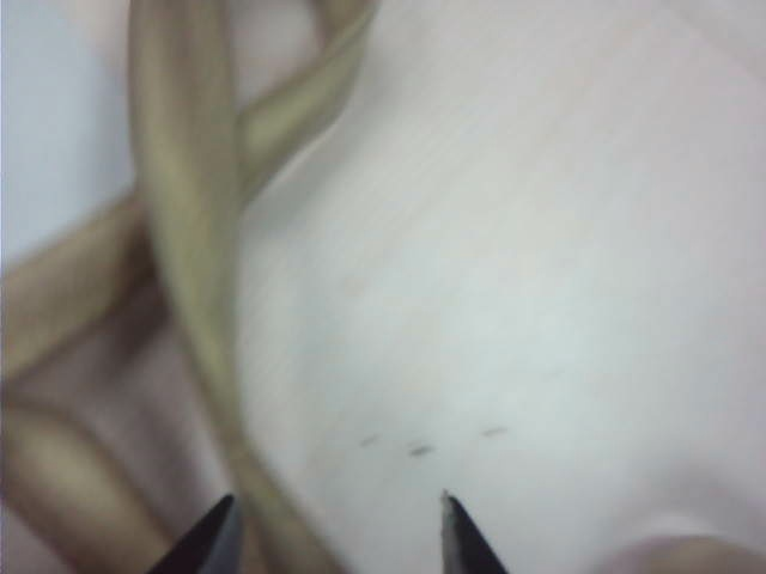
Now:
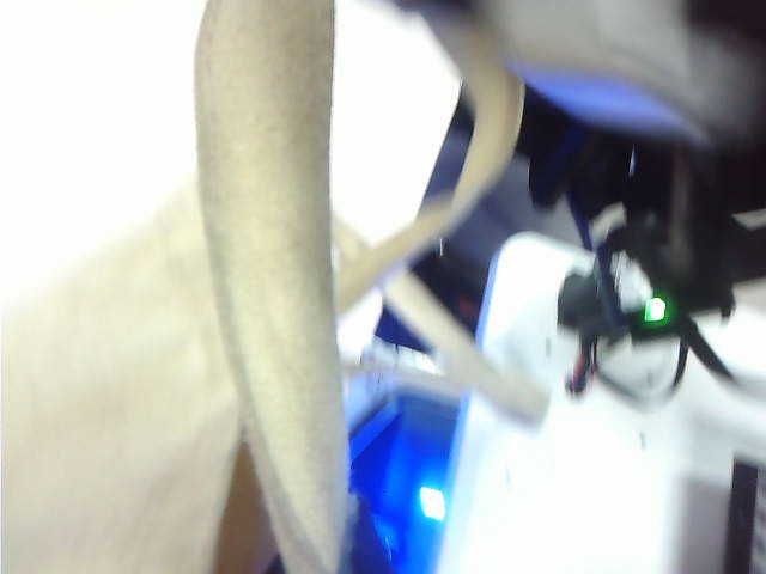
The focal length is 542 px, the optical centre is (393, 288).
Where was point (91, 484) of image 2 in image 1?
out of view
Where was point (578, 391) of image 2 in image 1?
out of view
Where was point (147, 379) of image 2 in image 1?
out of view
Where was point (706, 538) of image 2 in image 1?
out of view
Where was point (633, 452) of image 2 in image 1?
out of view
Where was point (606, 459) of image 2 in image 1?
out of view
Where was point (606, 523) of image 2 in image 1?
out of view
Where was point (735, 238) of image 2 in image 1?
out of view
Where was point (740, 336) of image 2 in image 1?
out of view
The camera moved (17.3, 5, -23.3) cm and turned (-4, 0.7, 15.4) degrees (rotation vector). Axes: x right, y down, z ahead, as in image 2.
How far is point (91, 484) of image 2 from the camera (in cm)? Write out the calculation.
In image 1: out of view, so can't triangulate
Estimated depth ≈ 31.6 cm
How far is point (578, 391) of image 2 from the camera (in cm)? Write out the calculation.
In image 1: out of view, so can't triangulate
Estimated depth ≈ 43.8 cm
